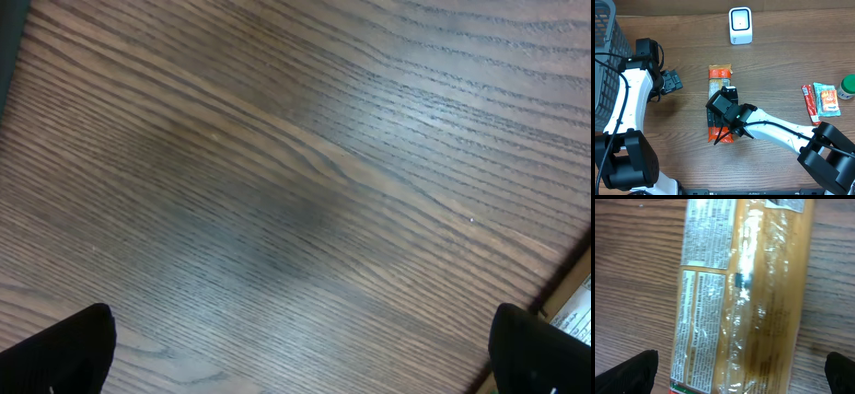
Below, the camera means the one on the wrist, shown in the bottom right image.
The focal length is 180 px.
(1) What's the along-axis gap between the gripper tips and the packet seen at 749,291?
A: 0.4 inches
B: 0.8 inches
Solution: B: 0.8 inches
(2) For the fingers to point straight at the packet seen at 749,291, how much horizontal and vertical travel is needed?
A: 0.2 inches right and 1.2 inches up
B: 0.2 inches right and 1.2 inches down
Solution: A: 0.2 inches right and 1.2 inches up
